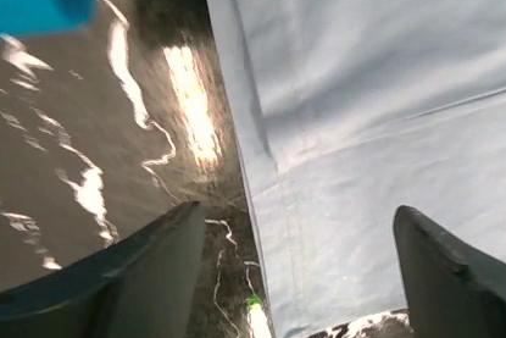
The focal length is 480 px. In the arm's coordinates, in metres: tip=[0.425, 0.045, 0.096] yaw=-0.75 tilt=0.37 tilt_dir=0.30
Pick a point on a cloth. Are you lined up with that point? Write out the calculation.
Cloth: pixel (452, 34)
Going straight down, the gripper lands at: (267, 103)
Gap right in the picture: about 0.084 m
Gap up in the picture: about 0.028 m
Picture right, in the arm's axes = (cos(yaw), sin(yaw)) = (cos(-0.75), sin(-0.75)) = (0.732, -0.682)
Picture up, in the arm's axes = (-sin(yaw), cos(yaw)) = (0.682, 0.732)
Move = gap right * picture right + gap up * picture up = 0.084 * (0.732, -0.682) + 0.028 * (0.682, 0.732) = (0.081, -0.037) m
Goal = tip + move = (0.425, 0.045) + (0.081, -0.037) = (0.506, 0.008) m
Distance to move = sqrt(0.081^2 + (-0.037)^2) = 0.089 m
Lined up (within 0.02 m)? 0.089 >= 0.02, so no
